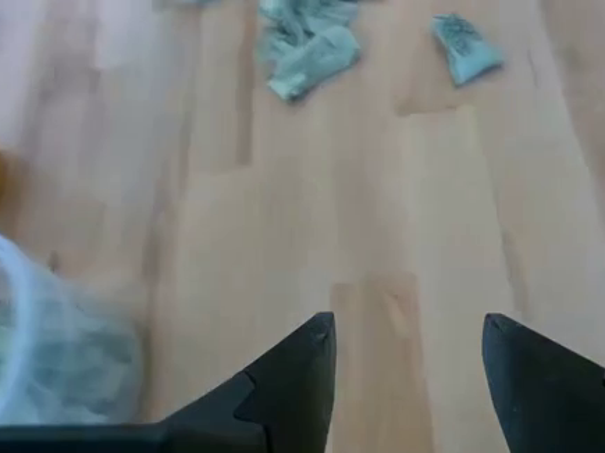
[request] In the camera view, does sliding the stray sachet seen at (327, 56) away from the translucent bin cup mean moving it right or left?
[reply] Right
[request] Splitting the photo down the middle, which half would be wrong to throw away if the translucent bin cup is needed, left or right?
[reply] Left
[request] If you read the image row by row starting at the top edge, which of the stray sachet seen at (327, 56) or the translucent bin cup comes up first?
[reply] The stray sachet
